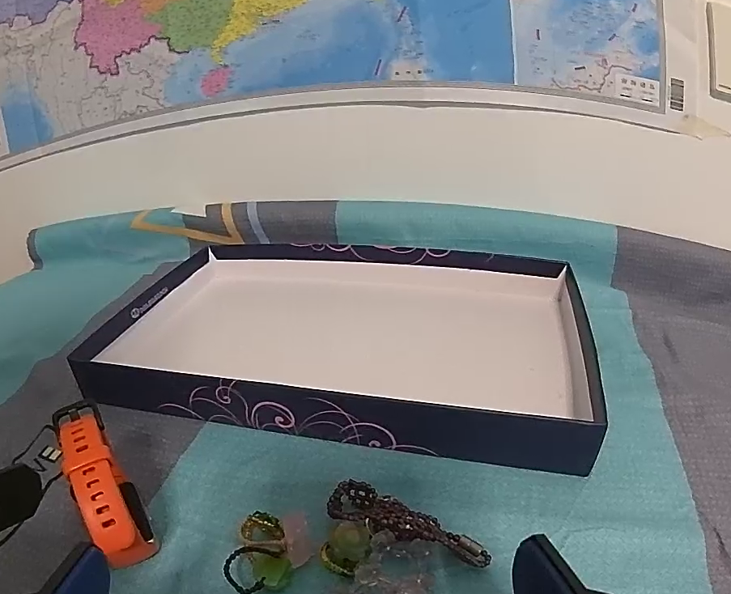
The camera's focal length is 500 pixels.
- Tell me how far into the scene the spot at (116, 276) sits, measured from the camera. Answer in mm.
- The depth is 483 millimeters.
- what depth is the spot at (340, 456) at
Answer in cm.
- Approximately 23 centimeters.
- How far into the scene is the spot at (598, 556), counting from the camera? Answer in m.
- Looks like 0.16 meters.
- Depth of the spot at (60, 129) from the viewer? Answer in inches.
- I'd estimate 20 inches.
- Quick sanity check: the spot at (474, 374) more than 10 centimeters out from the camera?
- yes
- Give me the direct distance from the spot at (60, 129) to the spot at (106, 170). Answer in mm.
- About 95 millimeters.
